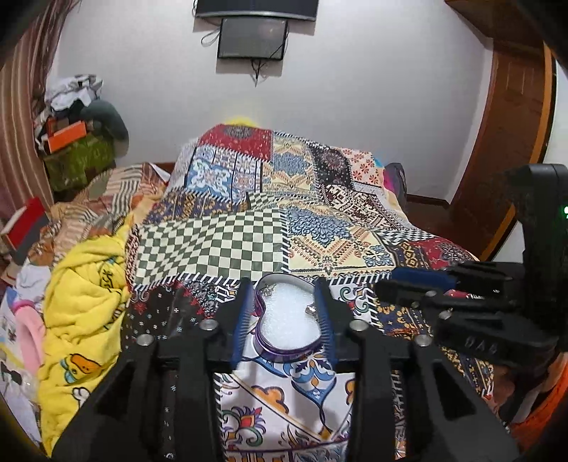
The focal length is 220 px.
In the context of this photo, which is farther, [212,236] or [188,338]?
[212,236]

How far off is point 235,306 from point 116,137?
171.5 centimetres

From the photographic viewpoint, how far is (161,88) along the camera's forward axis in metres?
1.052

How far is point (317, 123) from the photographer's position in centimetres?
137.3

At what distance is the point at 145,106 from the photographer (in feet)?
3.612

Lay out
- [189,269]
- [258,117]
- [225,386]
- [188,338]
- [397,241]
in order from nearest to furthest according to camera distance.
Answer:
[188,338] → [225,386] → [189,269] → [397,241] → [258,117]

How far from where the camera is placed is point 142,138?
1246 millimetres

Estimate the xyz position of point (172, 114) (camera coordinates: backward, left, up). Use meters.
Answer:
(-1.193, 0.766, 0.780)

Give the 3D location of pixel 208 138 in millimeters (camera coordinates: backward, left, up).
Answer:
(-632, 248, 295)

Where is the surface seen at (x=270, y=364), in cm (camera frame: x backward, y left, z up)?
(-19.5, 1.5, -14.0)

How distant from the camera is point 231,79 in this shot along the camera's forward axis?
1113 millimetres

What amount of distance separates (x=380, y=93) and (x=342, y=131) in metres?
0.426

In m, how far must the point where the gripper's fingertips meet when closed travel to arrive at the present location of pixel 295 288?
0.133

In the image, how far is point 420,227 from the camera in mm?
1556

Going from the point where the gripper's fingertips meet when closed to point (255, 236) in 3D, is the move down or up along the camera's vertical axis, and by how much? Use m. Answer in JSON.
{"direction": "up", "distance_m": 0.025}

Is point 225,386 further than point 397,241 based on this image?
No

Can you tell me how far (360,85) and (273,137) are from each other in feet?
3.173

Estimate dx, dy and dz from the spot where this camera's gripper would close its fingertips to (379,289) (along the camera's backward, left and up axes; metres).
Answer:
(-0.021, -0.072, -0.011)

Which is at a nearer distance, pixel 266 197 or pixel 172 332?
pixel 172 332

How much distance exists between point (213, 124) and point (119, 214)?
0.937 m

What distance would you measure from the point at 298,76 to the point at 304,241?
50.87 inches

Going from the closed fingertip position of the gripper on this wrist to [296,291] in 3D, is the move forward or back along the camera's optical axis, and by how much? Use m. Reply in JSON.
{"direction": "forward", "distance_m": 0.125}

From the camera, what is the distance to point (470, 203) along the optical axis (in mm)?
1476

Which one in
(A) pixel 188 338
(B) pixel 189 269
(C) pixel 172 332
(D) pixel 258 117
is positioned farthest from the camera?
(D) pixel 258 117

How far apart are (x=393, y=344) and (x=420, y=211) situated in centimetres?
210.2

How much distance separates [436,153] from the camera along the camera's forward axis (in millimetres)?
1541

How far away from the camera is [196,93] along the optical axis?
1138mm
